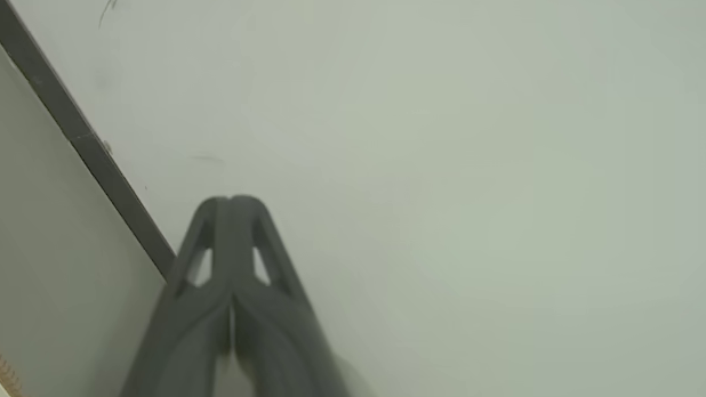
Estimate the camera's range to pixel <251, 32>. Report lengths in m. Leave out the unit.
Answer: 0.675
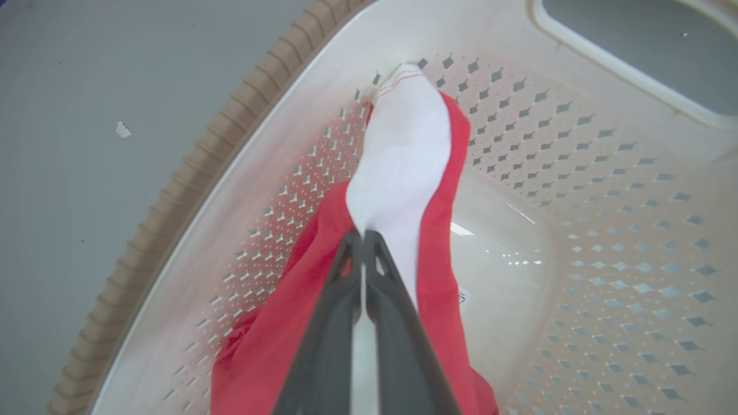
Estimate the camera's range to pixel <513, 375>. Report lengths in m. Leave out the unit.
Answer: 0.192
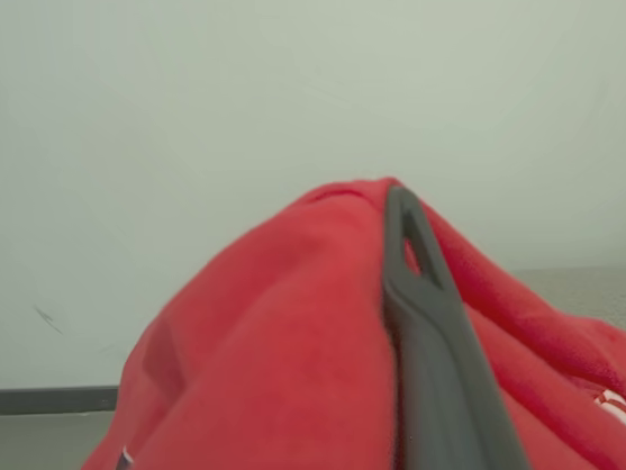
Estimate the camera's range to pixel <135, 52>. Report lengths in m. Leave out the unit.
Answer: 0.654
